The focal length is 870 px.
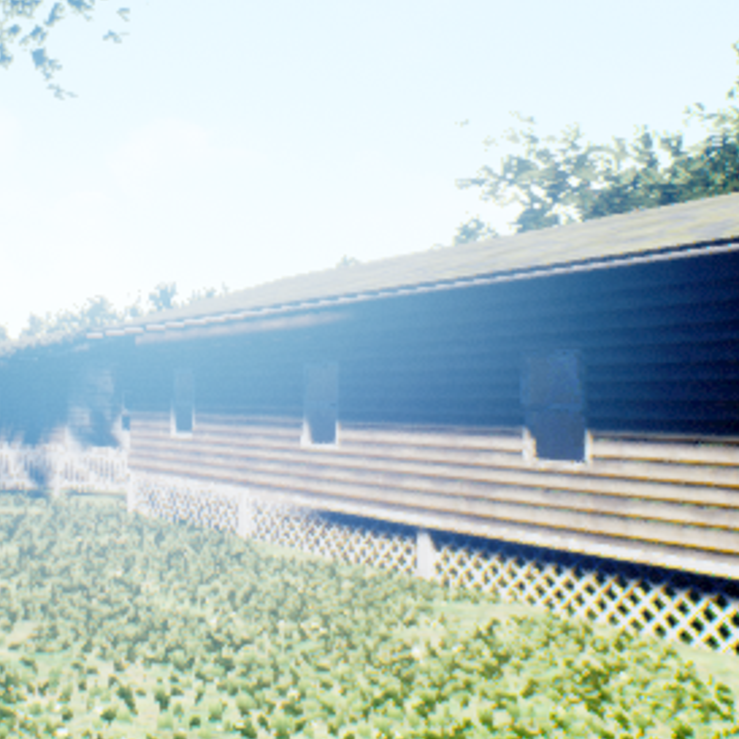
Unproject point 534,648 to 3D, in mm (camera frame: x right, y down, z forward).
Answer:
(1637, 2930, 11070)

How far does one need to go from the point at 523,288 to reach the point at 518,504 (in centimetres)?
306

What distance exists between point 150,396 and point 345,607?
1136cm

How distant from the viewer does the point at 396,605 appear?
12.0 metres

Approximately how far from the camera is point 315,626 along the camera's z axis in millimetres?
10771

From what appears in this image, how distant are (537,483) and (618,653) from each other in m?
2.74

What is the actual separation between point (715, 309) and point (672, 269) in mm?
725

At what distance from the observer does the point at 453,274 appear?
43.7 ft

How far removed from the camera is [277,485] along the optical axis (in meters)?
17.7

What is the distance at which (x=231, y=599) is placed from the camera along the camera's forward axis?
38.4 ft

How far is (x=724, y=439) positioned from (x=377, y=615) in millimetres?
4548

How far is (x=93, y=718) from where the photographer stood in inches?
267

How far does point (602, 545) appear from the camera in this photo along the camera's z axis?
41.3ft

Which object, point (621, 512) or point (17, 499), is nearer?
point (621, 512)

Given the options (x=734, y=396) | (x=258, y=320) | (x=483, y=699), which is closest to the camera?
(x=483, y=699)

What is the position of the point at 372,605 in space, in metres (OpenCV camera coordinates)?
(-0.12, 2.94, 12.41)

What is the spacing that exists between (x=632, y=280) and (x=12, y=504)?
15746 mm

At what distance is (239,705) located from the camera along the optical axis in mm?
7481

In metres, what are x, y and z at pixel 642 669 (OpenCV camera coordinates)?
(2.59, 2.91, 10.56)

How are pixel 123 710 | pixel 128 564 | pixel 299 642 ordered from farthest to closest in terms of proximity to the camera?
pixel 128 564
pixel 299 642
pixel 123 710

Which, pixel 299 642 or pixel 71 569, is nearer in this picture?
pixel 299 642

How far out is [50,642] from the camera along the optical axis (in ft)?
27.8

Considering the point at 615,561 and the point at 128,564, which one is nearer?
the point at 615,561
